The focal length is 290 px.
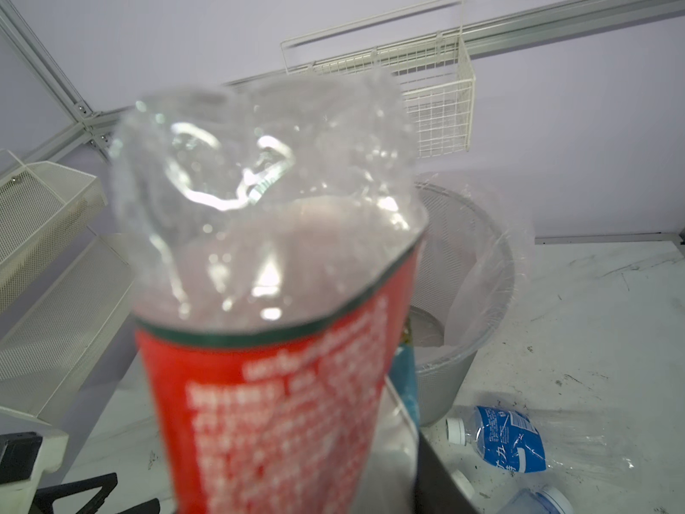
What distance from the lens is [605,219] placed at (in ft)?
2.042

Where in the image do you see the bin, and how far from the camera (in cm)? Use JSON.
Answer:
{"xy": [490, 275], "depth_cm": 30.8}

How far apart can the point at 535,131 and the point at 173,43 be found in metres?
0.638

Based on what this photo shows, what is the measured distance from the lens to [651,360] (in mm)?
476

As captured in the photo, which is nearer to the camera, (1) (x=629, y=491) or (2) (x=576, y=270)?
(1) (x=629, y=491)

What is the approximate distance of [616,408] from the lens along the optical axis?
447 mm

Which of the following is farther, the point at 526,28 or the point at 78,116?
the point at 78,116

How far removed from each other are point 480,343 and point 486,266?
0.090m

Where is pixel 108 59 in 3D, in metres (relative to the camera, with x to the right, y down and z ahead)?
(-0.441, -0.347, 0.501)

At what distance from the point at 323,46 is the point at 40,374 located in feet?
2.365

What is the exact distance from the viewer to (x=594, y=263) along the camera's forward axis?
1.947ft

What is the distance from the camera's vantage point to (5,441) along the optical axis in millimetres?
236

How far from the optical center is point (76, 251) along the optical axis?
56.3 centimetres

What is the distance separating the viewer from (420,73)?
0.459 metres

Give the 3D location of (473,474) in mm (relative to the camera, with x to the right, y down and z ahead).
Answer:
(181, 285, 428)

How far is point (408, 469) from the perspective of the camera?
6.7cm

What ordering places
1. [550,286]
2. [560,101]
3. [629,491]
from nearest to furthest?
[629,491] → [560,101] → [550,286]

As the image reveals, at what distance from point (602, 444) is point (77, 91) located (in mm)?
1069
